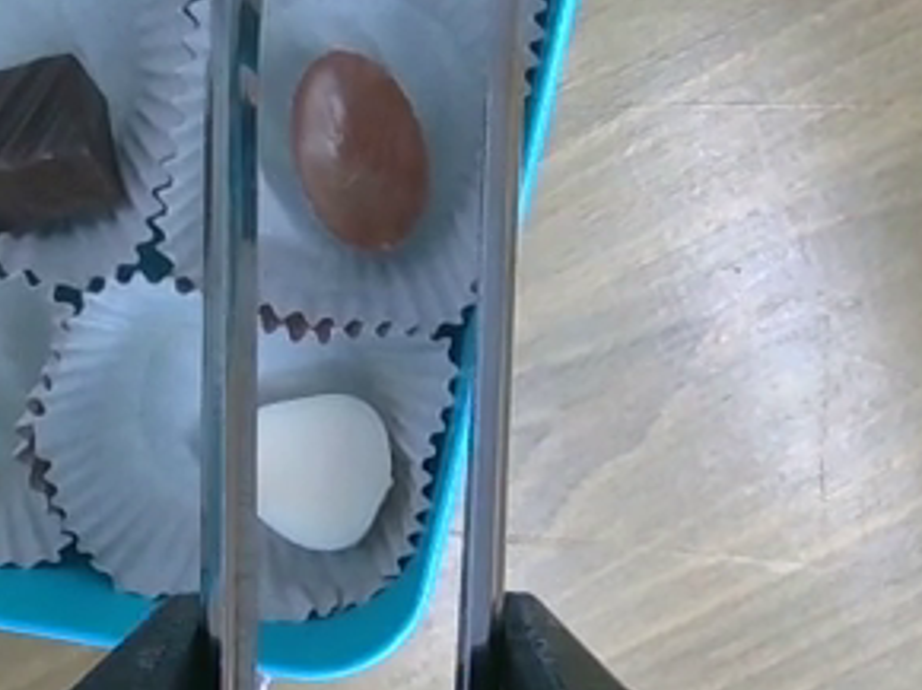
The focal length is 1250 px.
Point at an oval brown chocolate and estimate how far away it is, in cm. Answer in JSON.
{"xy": [360, 147], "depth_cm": 22.9}
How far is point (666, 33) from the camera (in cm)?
24.8
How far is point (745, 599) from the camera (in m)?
0.282
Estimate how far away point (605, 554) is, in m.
0.277
